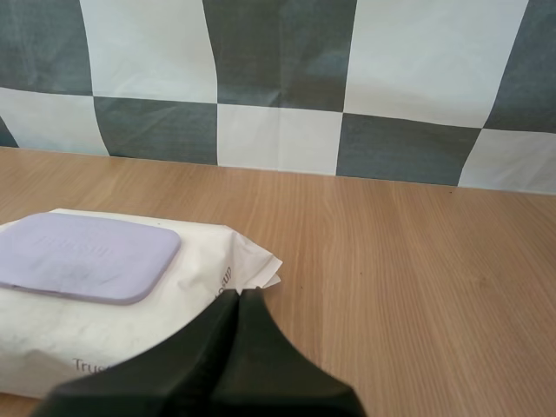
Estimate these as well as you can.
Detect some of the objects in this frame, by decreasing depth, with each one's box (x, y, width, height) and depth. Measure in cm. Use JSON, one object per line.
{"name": "checkered cloth", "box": [0, 0, 556, 193], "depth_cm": 36.2}
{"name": "white wet wipes pack", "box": [0, 209, 281, 189], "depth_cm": 16.2}

